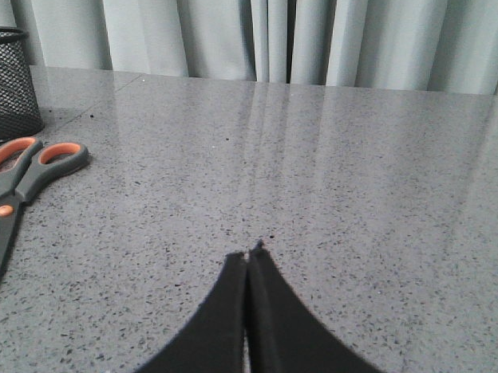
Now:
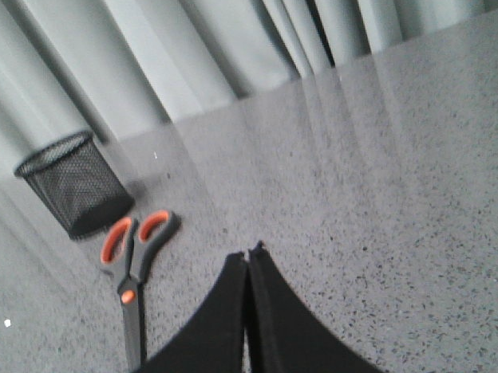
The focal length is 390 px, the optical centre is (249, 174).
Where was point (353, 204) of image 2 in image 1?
[272, 197]
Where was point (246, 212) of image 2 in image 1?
[165, 173]
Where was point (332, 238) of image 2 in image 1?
[244, 220]
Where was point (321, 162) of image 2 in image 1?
[253, 154]
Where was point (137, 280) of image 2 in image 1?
[22, 199]
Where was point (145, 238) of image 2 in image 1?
[45, 163]
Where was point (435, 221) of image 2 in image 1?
[341, 232]
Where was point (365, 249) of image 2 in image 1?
[272, 237]
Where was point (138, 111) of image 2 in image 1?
[80, 46]
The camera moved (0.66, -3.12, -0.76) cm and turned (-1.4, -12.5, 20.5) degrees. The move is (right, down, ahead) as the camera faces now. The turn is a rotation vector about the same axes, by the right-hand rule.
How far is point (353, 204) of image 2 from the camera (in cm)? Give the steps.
Same point in image 1: (272, 197)
Lens distortion: small
With the camera's turn undone = (272, 197) rotated by (1.4, 12.5, -20.5) degrees = (363, 163)
Parallax in y = 163 - 204 = -41 px
Pixels from centre = 163 - 174 = -11 px
Depth = (focal length * move down - pixels from centre * move ahead) / parallax = (390 * (-3.12) - (-11) * (-0.76)) / (-41) = (-1216.8 - 8.36) / (-41) = -1225.16 / (-41) = 29.9 cm
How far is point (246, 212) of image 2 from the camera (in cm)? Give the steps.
Same point in image 1: (165, 173)
Lens distortion: small
With the camera's turn undone = (165, 173) rotated by (1.4, 12.5, -20.5) degrees = (253, 178)
Parallax in y = 178 - 212 = -34 px
Pixels from centre = 178 - 174 = 4 px
Depth = (focal length * move down - pixels from centre * move ahead) / parallax = (390 * (-3.12) - 4 * (-0.76)) / (-34) = (-1216.8 - (-3.04)) / (-34) = -1213.76 / (-34) = 35.7 cm
